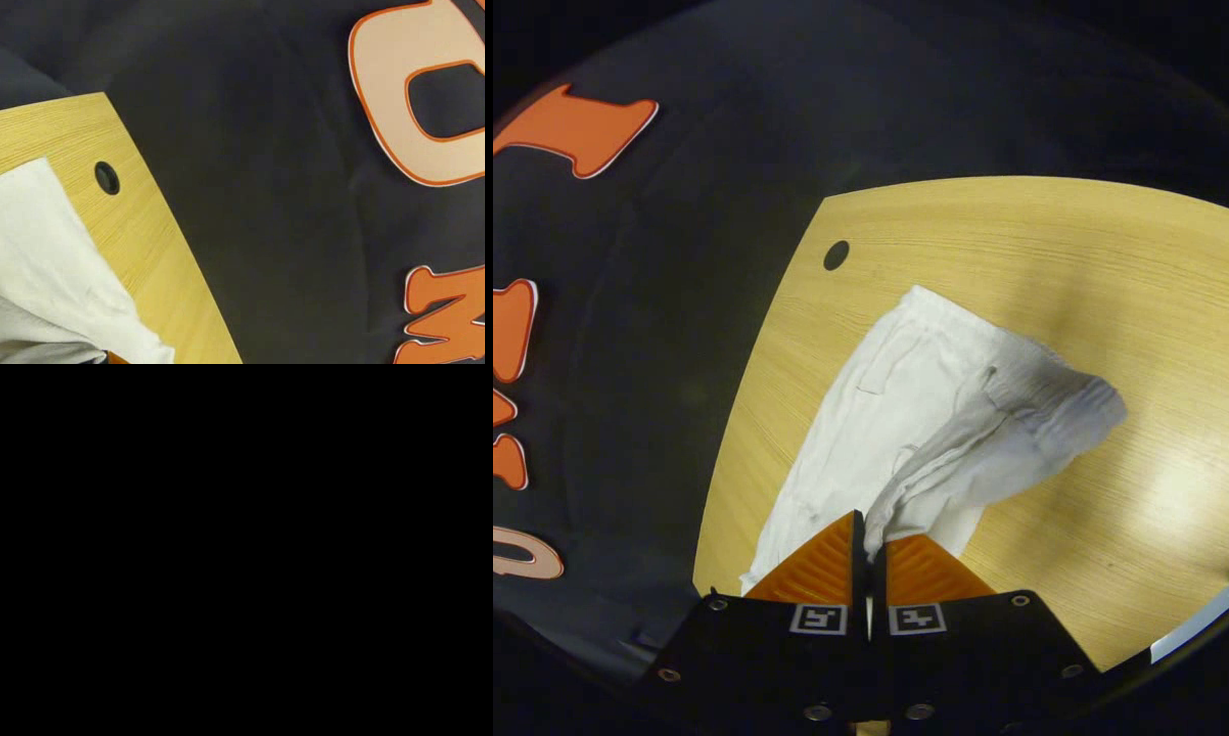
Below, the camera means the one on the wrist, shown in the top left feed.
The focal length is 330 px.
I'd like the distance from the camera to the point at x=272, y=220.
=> 53 cm
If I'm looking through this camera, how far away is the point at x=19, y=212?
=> 26 cm
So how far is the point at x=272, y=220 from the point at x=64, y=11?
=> 50 cm
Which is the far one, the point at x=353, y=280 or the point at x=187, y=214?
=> the point at x=187, y=214
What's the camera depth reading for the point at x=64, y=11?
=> 39 cm
